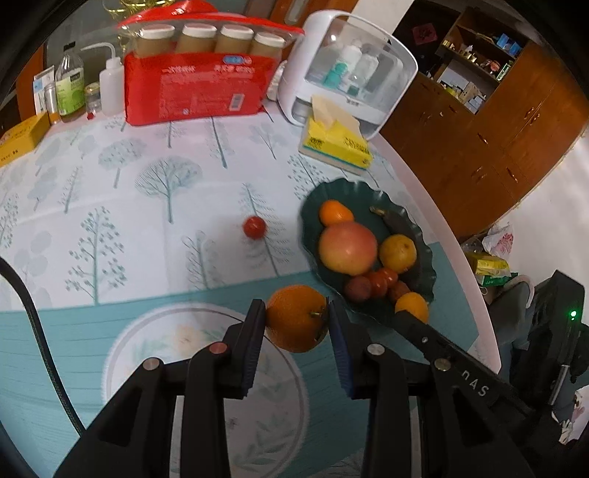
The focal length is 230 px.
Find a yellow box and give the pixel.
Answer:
(22,142)

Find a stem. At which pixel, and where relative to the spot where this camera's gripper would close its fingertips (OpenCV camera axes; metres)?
[316, 314], offset (0.013, 0.000, -0.015)

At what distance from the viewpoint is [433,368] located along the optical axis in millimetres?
62

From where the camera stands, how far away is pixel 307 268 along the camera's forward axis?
0.274 m

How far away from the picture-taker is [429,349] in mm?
127

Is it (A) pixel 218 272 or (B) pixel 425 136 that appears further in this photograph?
(B) pixel 425 136

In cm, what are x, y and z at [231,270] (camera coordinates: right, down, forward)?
(-6.7, 2.3, 23.9)

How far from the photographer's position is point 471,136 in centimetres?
114.8

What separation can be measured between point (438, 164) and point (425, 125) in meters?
0.365

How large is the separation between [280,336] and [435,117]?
6.851 ft

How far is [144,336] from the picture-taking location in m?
0.170

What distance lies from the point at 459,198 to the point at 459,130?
55.7 centimetres

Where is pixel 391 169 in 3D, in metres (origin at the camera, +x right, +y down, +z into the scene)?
(0.244, -0.199, 0.502)

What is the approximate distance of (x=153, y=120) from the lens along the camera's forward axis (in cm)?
30.4

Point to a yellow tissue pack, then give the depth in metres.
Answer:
(337, 142), 0.370 metres

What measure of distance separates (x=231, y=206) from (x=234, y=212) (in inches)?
0.44

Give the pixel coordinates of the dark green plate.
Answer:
(423, 235)

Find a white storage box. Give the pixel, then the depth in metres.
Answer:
[346,70], 0.382 metres

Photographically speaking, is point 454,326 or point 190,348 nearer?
point 190,348

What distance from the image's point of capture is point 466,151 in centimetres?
122.6

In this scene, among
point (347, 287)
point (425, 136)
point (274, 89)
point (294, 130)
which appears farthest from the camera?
point (425, 136)

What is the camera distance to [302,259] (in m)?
0.278
